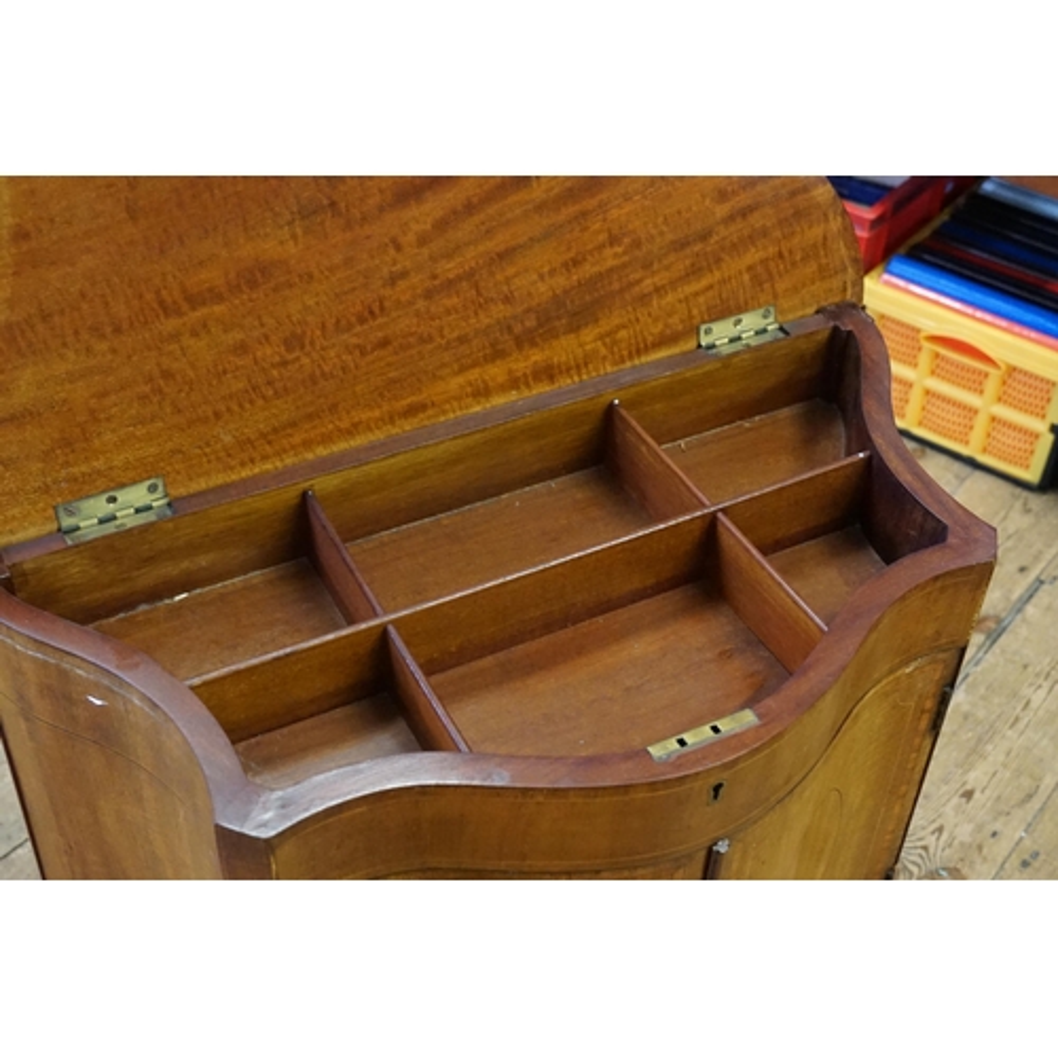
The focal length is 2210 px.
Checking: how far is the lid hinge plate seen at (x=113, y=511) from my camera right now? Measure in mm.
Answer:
Seen from the camera, the lid hinge plate seen at (x=113, y=511) lies at a depth of 1012mm.
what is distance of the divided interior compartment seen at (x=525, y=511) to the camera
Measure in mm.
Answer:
The estimated depth of the divided interior compartment seen at (x=525, y=511) from the camera is 1096mm.
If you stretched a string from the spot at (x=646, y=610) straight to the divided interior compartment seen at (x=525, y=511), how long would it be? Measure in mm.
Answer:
The distance separating the spot at (x=646, y=610) and the divided interior compartment seen at (x=525, y=511) is roughly 85mm.
